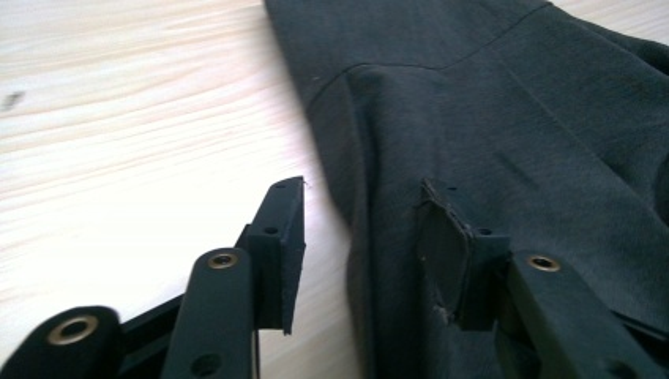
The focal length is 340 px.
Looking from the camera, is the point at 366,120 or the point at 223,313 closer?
the point at 223,313

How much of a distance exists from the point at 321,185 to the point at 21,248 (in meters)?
0.136

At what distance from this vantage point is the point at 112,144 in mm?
180

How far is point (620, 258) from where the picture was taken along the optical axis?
0.167 meters

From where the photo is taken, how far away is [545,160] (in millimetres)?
197

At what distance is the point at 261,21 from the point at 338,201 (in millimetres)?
164

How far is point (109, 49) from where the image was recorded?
0.720 feet

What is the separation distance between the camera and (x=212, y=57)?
0.743 feet

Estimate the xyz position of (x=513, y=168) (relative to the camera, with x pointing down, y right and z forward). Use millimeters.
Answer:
(-12, 103, 193)

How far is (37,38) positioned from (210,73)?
0.371 ft

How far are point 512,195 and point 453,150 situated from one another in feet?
0.128

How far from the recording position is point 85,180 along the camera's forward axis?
0.547 ft

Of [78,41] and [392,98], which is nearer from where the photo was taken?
[392,98]

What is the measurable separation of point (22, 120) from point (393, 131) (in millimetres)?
197

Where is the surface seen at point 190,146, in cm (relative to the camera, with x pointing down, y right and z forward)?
(-2.3, -7.8, 18.5)

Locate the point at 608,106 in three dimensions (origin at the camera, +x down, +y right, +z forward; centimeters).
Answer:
(-5.4, 18.2, 22.4)

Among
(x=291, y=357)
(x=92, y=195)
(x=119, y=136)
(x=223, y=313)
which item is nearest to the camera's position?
(x=223, y=313)

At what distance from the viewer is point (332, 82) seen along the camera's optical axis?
198mm

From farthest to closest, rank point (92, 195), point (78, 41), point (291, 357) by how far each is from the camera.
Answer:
point (78, 41) → point (92, 195) → point (291, 357)

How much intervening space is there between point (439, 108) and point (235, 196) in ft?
0.428

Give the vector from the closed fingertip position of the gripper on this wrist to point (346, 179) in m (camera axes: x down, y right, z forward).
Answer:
(-0.011, -0.004, 0.060)

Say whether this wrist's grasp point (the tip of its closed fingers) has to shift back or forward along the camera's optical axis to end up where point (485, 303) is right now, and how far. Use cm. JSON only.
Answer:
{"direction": "back", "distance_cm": 3.3}

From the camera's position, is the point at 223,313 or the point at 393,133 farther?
the point at 393,133

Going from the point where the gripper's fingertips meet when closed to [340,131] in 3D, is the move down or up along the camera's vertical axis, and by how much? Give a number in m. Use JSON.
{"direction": "up", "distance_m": 0.037}

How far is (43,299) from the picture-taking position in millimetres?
136

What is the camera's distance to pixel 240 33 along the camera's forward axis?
0.243m

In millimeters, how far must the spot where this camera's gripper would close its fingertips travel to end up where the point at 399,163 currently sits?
59
